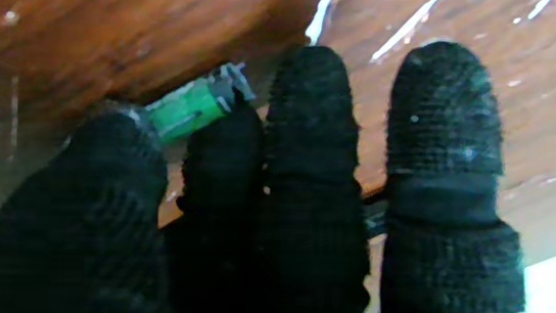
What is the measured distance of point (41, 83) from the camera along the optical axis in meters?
0.10

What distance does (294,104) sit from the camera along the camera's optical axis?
11.4 centimetres

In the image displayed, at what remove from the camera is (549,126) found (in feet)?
0.72

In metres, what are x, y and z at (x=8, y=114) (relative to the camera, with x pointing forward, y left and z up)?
(0.106, 0.055, 0.009)

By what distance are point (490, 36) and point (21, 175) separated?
119mm

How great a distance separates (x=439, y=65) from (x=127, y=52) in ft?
0.18

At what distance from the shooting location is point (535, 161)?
248 mm

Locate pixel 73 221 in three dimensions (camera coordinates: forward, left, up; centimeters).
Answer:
(7.0, 2.7, -0.9)

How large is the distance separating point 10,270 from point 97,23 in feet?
0.17

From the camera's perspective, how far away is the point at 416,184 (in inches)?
4.25

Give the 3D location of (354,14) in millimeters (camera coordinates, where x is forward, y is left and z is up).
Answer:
(124, -15, 30)

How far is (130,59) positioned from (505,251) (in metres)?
0.08

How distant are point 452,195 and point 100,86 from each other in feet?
0.23

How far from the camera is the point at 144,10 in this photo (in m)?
0.10

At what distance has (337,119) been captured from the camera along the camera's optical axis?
0.12m

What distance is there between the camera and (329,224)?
0.372 ft

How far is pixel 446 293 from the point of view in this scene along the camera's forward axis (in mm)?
109
